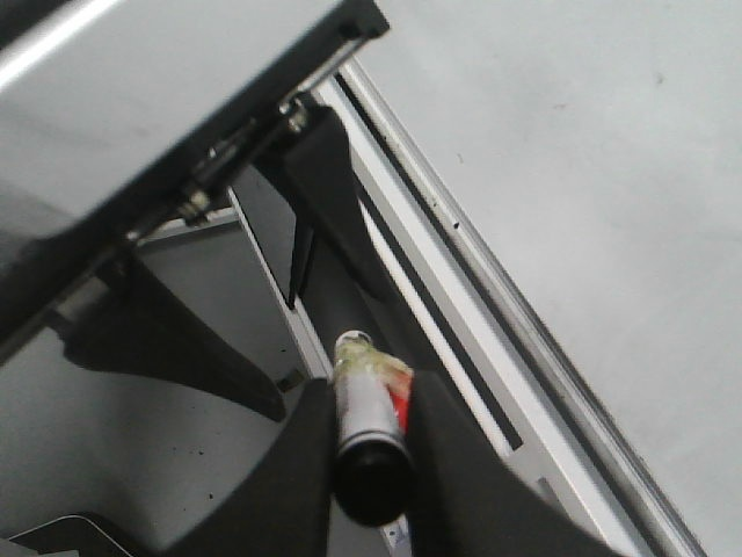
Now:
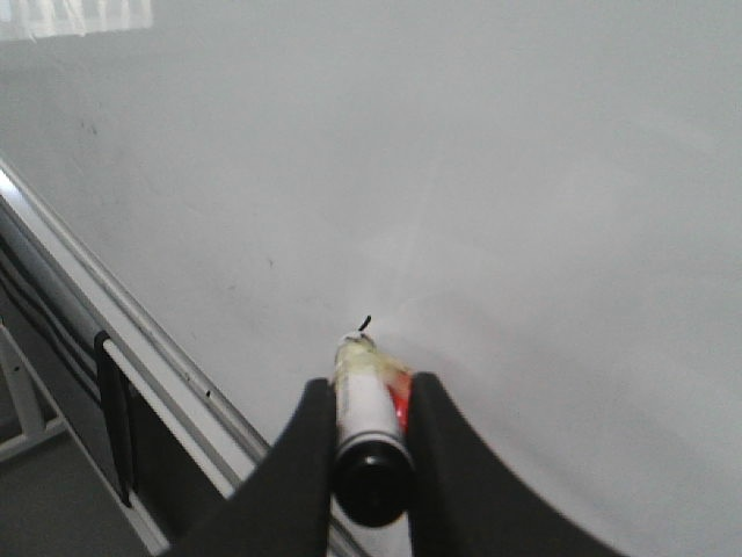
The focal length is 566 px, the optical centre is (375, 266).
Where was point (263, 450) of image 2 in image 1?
[515, 301]
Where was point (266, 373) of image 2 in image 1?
[565, 218]
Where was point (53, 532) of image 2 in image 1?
[204, 310]
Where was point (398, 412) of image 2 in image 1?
moved
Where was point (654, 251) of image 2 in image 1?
out of view
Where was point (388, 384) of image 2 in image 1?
moved
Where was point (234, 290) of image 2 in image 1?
[562, 110]
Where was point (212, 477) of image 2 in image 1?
[416, 309]
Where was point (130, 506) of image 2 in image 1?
[294, 310]
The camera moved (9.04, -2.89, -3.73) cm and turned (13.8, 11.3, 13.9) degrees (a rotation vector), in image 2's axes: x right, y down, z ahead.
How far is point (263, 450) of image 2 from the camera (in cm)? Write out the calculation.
Match in image 1: (515, 301)
Lens distortion: small
Without the rotation = (515, 301) rotated by (-13.8, -11.3, -13.9) degrees = (425, 416)
Disparity in x = 425 - 263 = 162 px
Pixels from centre = 425 - 375 = 50 px
Depth = (focal length * move right - pixels from centre * move ahead) / disparity = (566 * 9.04 - 50 * (-3.73)) / 162 = (5116.64 - (-186.5)) / 162 = 5303.14 / 162 = 32.7 cm
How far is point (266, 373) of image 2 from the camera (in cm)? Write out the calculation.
Match in image 1: (565, 218)
Lens distortion: small
Without the rotation = (565, 218) rotated by (-13.8, -11.3, -13.9) degrees = (448, 324)
Disparity in x = 448 - 266 = 182 px
Pixels from centre = 448 - 375 = 73 px
Depth = (focal length * move right - pixels from centre * move ahead) / disparity = (566 * 9.04 - 73 * (-3.73)) / 182 = (5116.64 - (-272.29)) / 182 = 5388.93 / 182 = 29.6 cm
